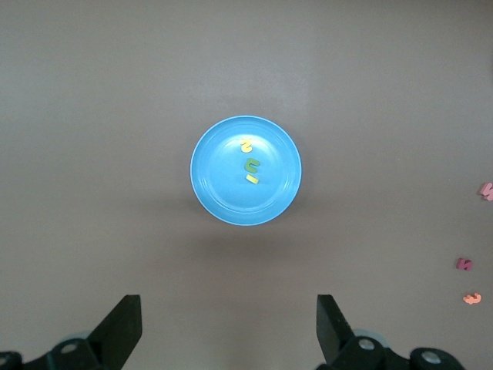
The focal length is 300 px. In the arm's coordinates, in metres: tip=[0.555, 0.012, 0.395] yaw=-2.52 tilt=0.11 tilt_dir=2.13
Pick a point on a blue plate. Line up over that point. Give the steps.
Blue plate: pixel (245, 166)
Going straight down, the gripper lands at: (244, 180)
Error right in the picture ≈ 0.003 m
Error up in the picture ≈ 0.026 m
Picture right, in the arm's axes = (cos(yaw), sin(yaw)) = (cos(-2.52), sin(-2.52)) = (-0.813, -0.582)
Picture up, in the arm's axes = (-sin(yaw), cos(yaw)) = (0.582, -0.813)
Move = error right × picture right + error up × picture up = 0.003 × (-0.813, -0.582) + 0.026 × (0.582, -0.813) = (0.013, -0.023) m
Target = tip + move = (0.555, 0.012) + (0.013, -0.023) = (0.568, -0.011) m
Distance to move = √(0.013² + (-0.023)²) = 0.026 m
Lined up to begin with (within 0.02 m)? 0.026 ≥ 0.02, so no
